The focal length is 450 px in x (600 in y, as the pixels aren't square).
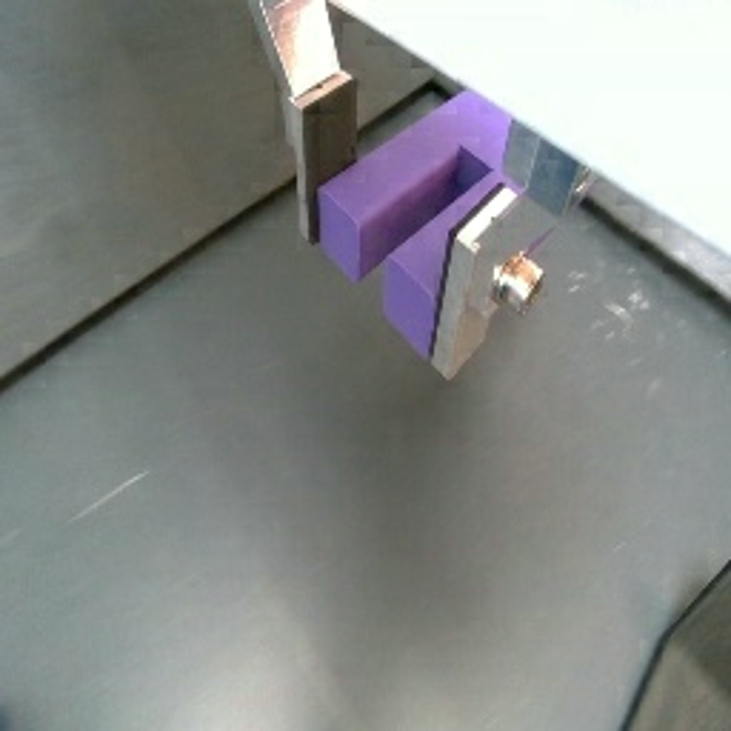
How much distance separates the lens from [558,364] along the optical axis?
22.7 centimetres

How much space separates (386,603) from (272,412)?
0.081 m

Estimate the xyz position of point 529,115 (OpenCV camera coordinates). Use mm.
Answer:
(27, -30, 70)

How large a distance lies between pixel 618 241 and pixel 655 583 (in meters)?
0.157

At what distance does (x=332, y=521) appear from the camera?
186mm

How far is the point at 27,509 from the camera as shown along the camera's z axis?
0.600 feet

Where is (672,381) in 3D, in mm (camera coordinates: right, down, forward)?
(161, 5, 225)

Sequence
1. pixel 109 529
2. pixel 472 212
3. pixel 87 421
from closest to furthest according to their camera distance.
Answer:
1. pixel 472 212
2. pixel 109 529
3. pixel 87 421

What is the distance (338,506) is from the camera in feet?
0.621

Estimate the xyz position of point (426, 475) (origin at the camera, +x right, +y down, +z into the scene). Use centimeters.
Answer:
(3.1, 3.5, 19.7)

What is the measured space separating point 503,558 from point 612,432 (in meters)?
0.076

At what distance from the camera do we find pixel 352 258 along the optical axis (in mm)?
161

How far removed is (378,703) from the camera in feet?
0.519

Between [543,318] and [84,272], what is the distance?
0.770 ft

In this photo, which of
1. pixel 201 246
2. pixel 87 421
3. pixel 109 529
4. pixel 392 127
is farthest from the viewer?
pixel 392 127

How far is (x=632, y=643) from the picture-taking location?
17.0cm

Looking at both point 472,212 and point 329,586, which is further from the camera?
point 329,586

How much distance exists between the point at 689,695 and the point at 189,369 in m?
0.225

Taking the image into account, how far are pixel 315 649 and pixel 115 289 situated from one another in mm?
162

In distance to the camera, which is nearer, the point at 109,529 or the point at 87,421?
the point at 109,529

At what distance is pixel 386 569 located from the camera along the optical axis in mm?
179

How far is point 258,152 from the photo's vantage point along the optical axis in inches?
10.11

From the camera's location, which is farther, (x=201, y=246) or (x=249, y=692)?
(x=201, y=246)
